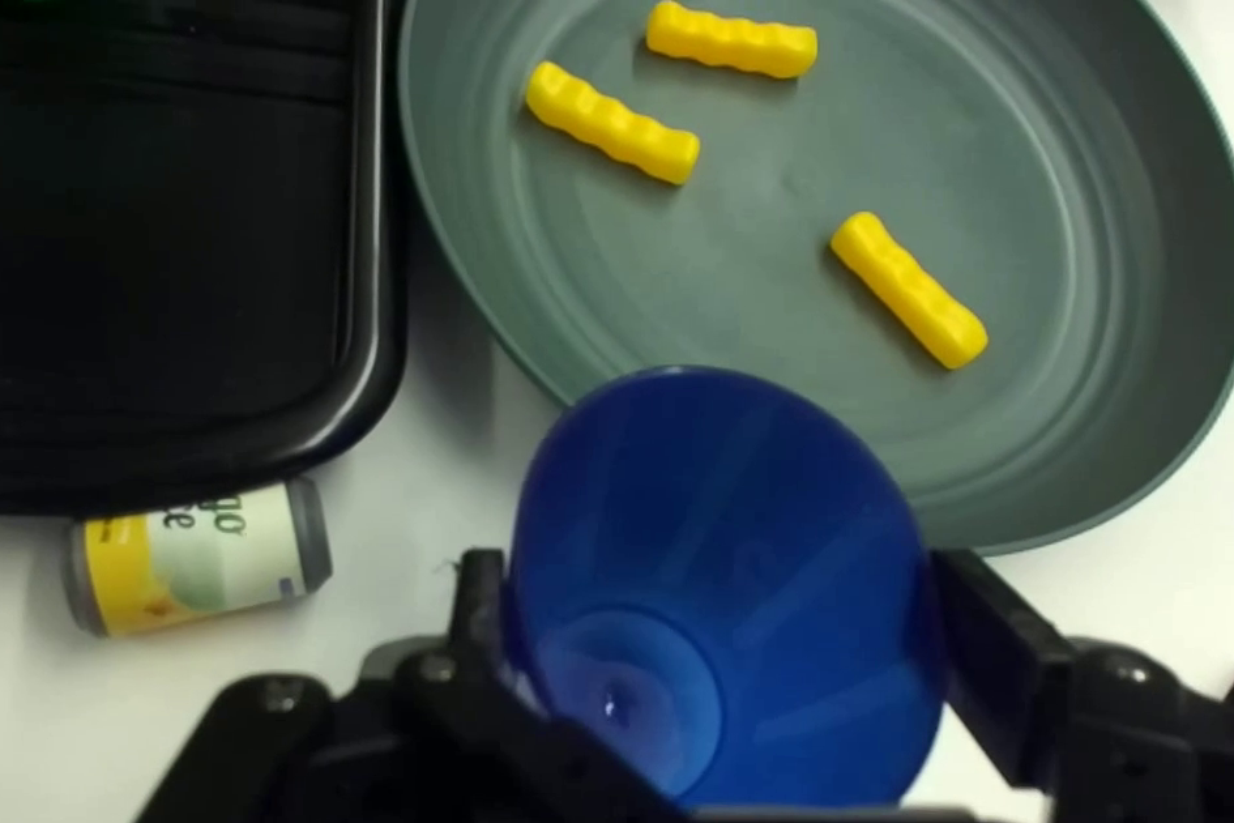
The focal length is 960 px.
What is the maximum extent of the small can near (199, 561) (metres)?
Around 0.05 metres
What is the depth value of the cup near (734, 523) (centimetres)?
Around 18 centimetres
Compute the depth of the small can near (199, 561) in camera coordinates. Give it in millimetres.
Around 203 millimetres
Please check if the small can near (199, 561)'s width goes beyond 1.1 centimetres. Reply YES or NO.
YES
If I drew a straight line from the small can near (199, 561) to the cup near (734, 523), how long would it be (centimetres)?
Around 11 centimetres
